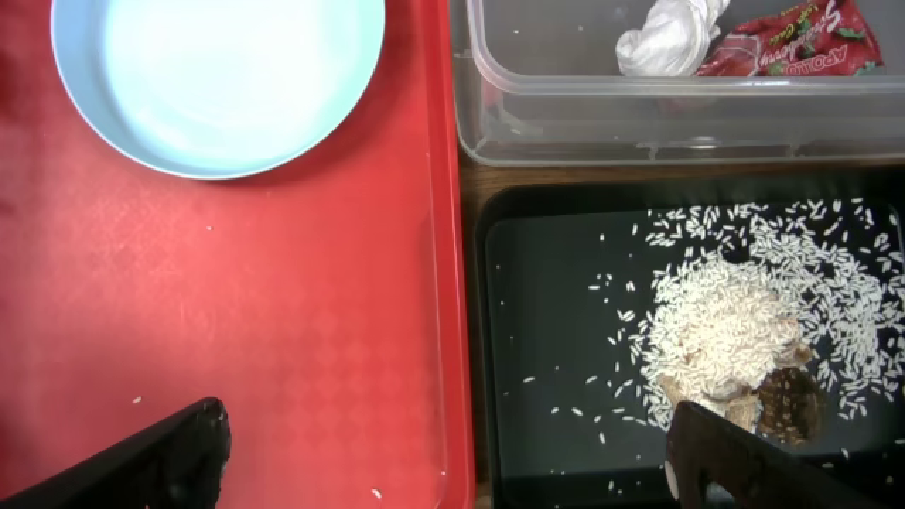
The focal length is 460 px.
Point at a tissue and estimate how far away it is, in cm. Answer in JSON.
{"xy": [665, 44], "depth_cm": 24.2}
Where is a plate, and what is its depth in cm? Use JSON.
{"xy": [219, 71], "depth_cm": 27.2}
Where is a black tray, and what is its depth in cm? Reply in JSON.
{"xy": [545, 284], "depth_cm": 26.3}
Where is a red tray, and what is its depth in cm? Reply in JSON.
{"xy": [284, 325], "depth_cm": 25.8}
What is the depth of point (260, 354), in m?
0.256
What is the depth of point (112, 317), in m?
0.257
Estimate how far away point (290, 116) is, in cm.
27.0
